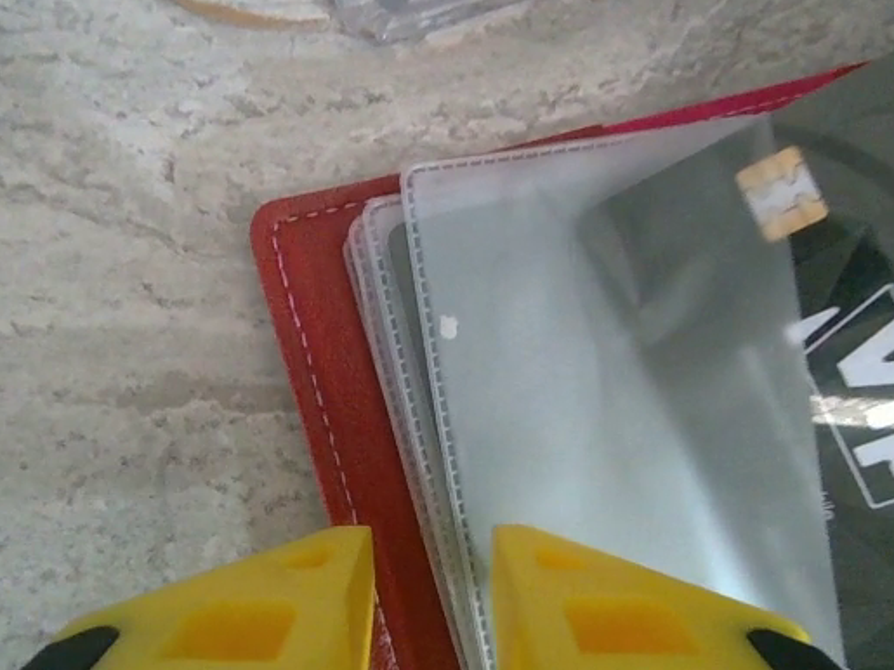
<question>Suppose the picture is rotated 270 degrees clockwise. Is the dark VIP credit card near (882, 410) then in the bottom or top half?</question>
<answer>Top.</answer>
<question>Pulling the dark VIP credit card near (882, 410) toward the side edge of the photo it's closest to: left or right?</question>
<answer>Right.</answer>
